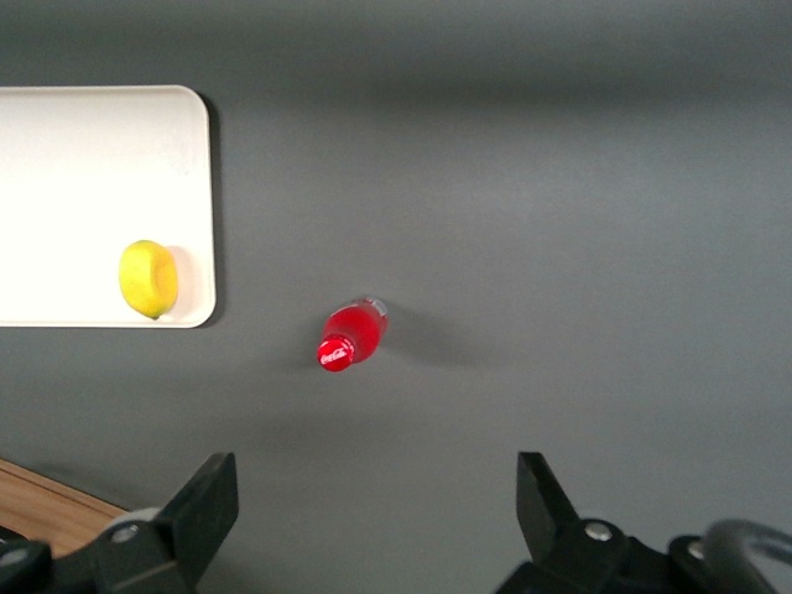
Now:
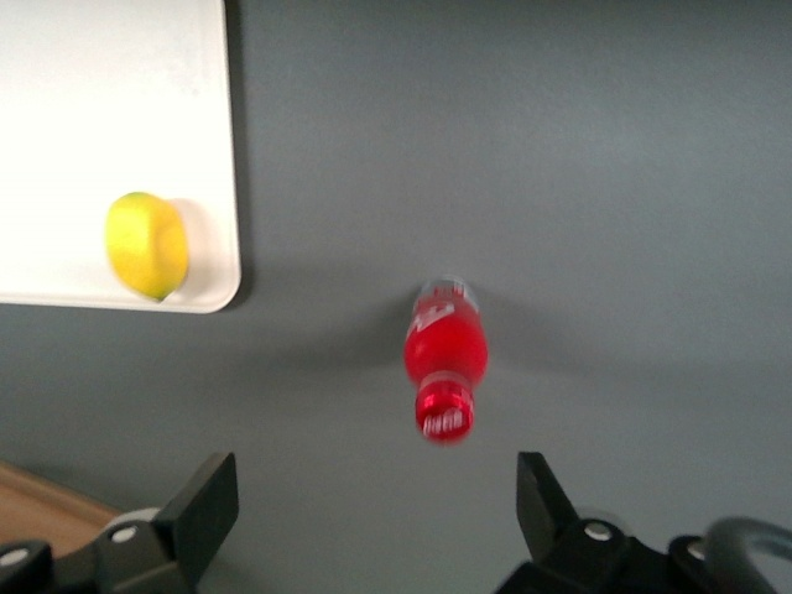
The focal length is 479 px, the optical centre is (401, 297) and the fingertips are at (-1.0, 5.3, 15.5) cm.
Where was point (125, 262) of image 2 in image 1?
[132, 289]
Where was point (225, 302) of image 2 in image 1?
[204, 319]
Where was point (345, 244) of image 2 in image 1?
[293, 274]
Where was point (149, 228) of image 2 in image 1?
[151, 264]
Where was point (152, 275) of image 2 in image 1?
[151, 298]
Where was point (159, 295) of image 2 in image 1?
[154, 315]
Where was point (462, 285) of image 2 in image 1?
[374, 298]
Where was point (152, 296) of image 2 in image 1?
[149, 316]
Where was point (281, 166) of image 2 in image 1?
[246, 221]
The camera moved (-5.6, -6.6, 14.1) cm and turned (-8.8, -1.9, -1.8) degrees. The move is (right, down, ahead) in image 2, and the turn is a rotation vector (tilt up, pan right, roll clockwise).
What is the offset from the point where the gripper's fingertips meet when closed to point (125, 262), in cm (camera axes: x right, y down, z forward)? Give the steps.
In image 1: (132, 289)
Lens distortion: small
Without the rotation = (132, 289) rotated by (8.8, 1.9, 1.8) degrees = (150, 207)
Disparity in y = 207 - 262 = -55 px
Pixels from centre = 207 - 297 = -90 px
Depth = (focal length * move down - pixels from centre * move ahead) / disparity = (479 * (-6.6) - (-90) * 14.1) / (-55) = (-3161.4 - (-1269)) / (-55) = -1892.4 / (-55) = 34.4 cm
Right of the camera ~ -20.0 cm
Down from the camera ~ -2.5 cm
From the fingertips = (right, down, depth) - fingertips = (-20.0, -2.5, 34.4) - (-1.0, 5.3, 15.5) = (-19.0, -7.8, 18.9) cm
Between the fingers? no
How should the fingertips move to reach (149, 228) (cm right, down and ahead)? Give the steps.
In image 1: (151, 264)
Lens distortion: small
Without the rotation = (151, 264) rotated by (8.8, 1.9, 1.8) degrees = (168, 182)
Disparity in y = 182 - 228 = -46 px
Pixels from centre = 182 - 297 = -115 px
Depth = (focal length * move down - pixels from centre * move ahead) / disparity = (479 * (-6.6) - (-115) * 14.1) / (-46) = (-3161.4 - (-1621.5)) / (-46) = -1539.9 / (-46) = 33.5 cm
Right of the camera ~ -17.8 cm
Down from the camera ~ -4.9 cm
From the fingertips = (right, down, depth) - fingertips = (-17.8, -4.9, 33.5) - (-1.0, 5.3, 15.5) = (-16.8, -10.2, 18.0) cm
Between the fingers? no
